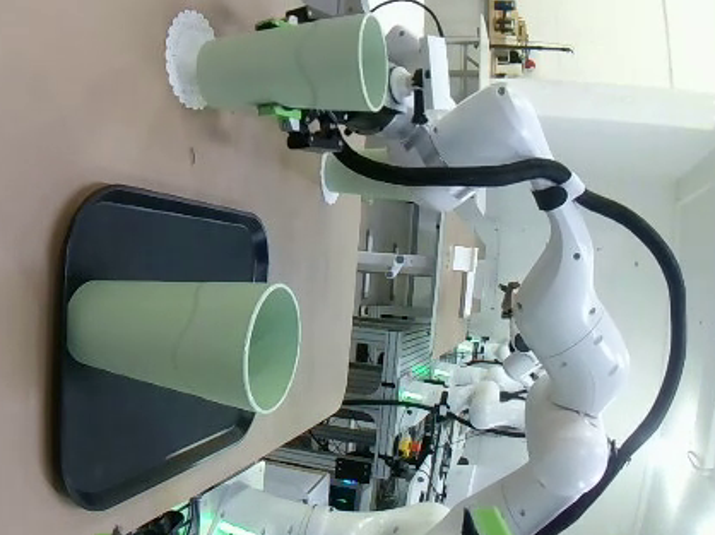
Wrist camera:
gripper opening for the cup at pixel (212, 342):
7 centimeters
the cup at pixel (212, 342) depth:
37 centimeters
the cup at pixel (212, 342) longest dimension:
17 centimeters
